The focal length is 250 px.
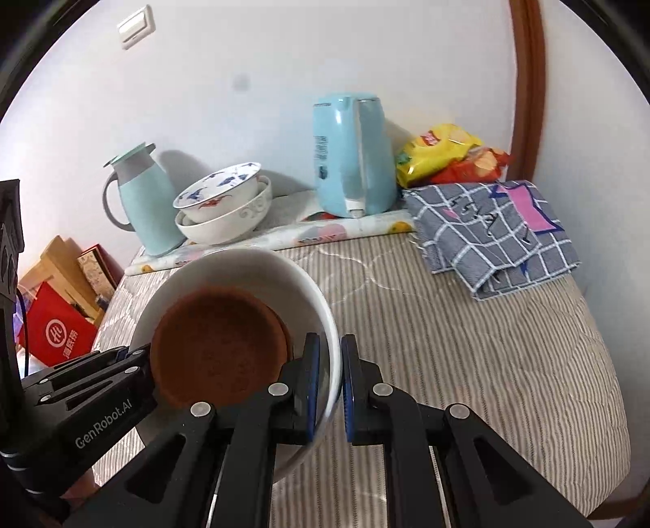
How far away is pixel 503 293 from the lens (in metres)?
0.280

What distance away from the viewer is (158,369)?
9.6 centimetres

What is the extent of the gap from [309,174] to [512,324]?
471 millimetres

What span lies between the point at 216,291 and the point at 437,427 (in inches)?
4.59

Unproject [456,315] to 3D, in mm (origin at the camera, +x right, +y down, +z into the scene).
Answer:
(155, 47, 276)

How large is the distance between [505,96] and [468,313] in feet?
1.697

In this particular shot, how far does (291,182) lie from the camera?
520 mm

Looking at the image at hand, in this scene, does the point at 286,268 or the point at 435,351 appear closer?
the point at 286,268

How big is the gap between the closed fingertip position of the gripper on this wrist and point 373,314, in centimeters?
17.7

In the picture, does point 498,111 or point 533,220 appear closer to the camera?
point 533,220

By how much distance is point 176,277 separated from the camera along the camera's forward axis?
127 millimetres

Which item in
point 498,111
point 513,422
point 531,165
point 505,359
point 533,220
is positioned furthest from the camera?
point 531,165

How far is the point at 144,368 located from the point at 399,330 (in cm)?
25.4

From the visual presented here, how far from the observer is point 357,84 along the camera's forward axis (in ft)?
1.222

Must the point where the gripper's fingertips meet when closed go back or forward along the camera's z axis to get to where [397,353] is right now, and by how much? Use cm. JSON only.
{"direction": "forward", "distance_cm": 13.0}

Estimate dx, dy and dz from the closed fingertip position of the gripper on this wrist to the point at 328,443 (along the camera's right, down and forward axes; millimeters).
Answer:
(-2, 126, 76)

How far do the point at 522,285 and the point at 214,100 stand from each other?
0.631 meters

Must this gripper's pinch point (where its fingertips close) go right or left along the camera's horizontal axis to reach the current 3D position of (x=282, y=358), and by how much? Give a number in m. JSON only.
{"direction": "left", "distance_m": 0.023}

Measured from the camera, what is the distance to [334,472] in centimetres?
18.4

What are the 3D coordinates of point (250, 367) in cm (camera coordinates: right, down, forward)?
(-4.1, 4.6, 11.7)

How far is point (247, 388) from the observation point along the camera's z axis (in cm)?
11.1

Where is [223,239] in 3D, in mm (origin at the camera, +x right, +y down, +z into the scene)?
(-180, -63, 391)

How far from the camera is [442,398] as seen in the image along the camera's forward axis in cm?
21.5

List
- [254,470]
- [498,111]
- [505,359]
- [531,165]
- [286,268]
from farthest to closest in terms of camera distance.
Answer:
1. [531,165]
2. [498,111]
3. [505,359]
4. [286,268]
5. [254,470]

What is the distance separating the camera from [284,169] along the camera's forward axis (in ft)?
1.636

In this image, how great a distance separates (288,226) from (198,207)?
0.520 ft
